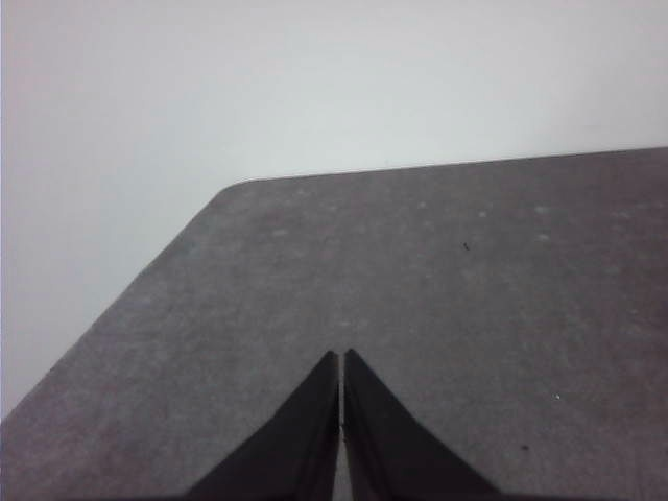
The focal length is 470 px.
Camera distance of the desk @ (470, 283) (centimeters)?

41.6

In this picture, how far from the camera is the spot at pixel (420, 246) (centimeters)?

48.8

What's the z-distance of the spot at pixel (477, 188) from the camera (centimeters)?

61.5

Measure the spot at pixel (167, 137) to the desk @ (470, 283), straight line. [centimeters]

52.8

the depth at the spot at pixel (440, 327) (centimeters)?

36.5

